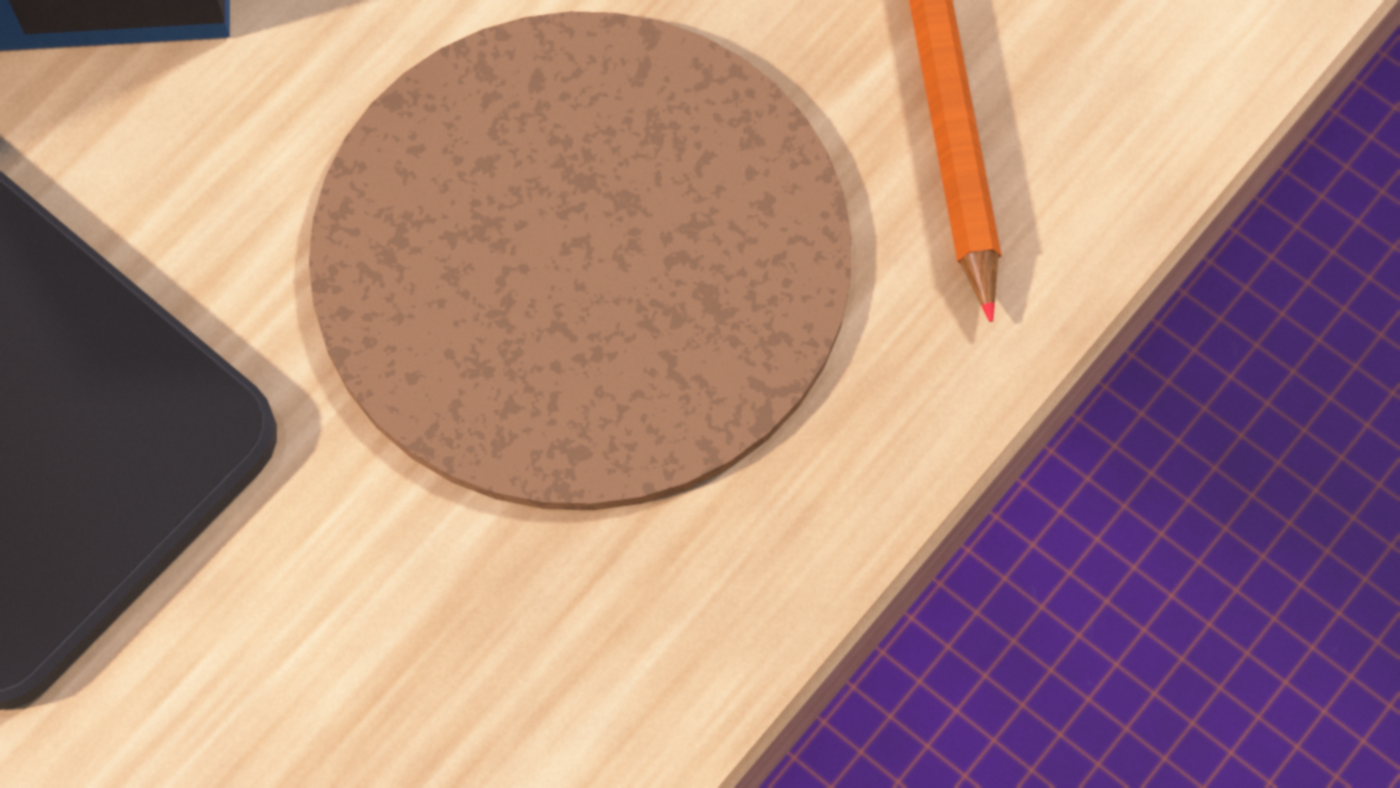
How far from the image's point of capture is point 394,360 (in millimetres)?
491

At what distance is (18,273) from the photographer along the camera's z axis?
1.618 feet

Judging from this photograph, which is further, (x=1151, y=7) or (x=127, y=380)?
(x=1151, y=7)

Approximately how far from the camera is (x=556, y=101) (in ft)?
1.68

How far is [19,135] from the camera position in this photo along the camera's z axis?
513mm

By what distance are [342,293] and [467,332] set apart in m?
0.03

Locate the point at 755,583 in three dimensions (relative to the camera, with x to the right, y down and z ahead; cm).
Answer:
(1.0, 3.5, 47.9)

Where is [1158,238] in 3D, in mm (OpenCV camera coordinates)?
(90, -30, 506)

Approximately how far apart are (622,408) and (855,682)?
2.871 feet

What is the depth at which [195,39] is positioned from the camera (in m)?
0.52

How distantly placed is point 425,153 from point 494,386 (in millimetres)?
51

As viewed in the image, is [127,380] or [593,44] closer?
[127,380]

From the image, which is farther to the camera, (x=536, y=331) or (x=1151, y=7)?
(x=1151, y=7)

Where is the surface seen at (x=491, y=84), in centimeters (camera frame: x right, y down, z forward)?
(-4.1, -6.1, 51.4)

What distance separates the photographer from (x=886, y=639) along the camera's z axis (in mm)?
1354

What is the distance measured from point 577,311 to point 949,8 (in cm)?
9.8

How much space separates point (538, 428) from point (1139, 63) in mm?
143

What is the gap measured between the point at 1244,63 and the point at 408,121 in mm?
168

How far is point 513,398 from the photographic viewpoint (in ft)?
1.60

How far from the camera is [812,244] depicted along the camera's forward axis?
50.1cm

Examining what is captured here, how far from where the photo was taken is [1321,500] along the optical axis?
4.539 ft
